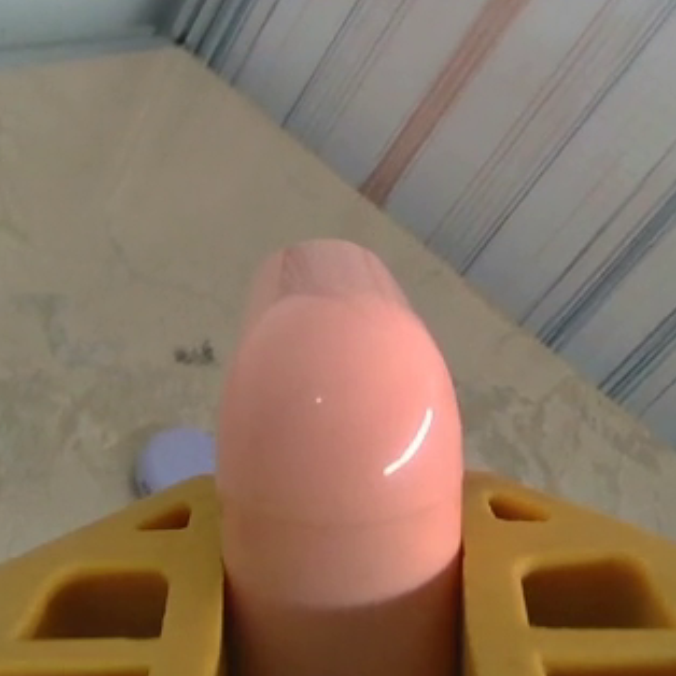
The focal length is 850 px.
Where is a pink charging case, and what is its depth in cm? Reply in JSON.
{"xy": [341, 429], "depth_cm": 6.6}
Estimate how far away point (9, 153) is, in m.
0.557
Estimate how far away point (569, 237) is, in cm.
78.8
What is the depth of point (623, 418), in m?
0.718
